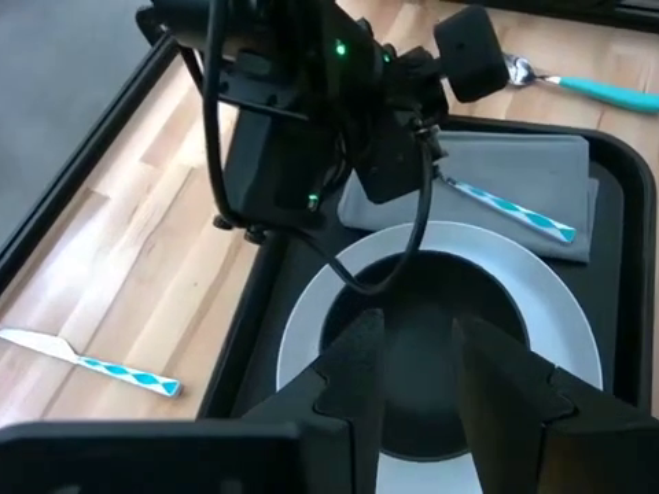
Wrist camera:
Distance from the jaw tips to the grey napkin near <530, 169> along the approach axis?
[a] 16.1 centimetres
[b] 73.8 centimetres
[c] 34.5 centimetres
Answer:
[c] 34.5 centimetres
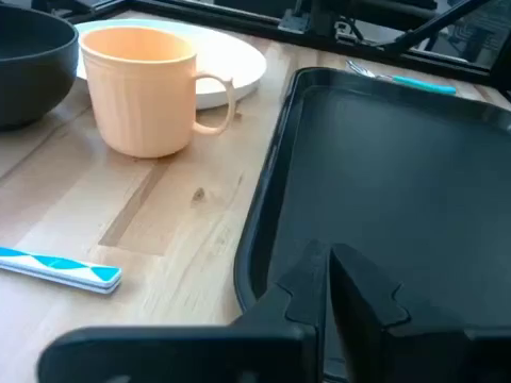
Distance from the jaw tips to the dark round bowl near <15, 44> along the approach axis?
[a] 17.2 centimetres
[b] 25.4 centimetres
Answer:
[b] 25.4 centimetres
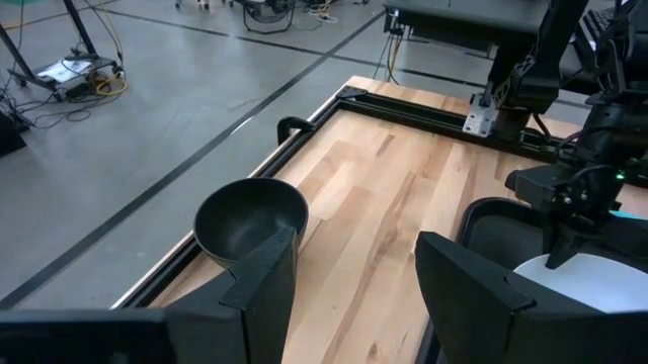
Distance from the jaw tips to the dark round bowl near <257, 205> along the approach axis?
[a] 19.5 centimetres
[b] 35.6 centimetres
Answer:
[b] 35.6 centimetres
